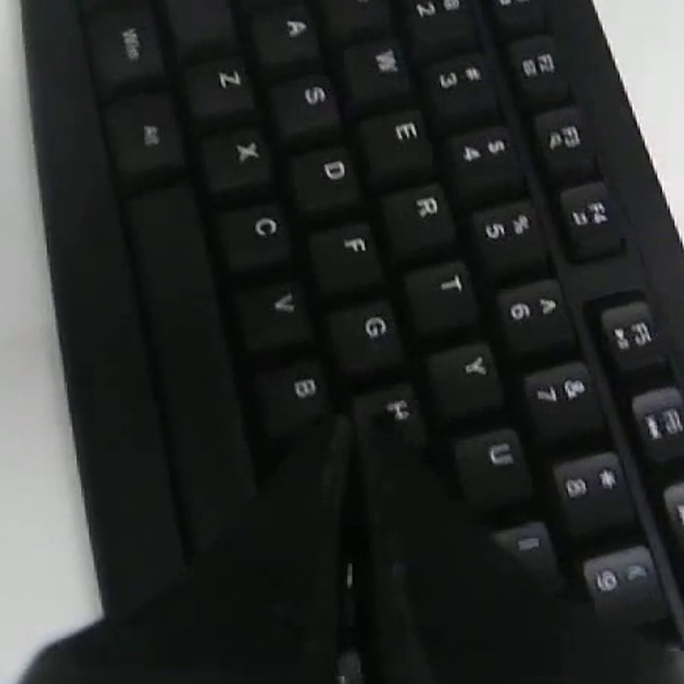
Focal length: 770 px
How far forward until the jaws are level with the keyboard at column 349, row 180?
a: 0.076 m
b: 0.140 m
-> a: 0.076 m
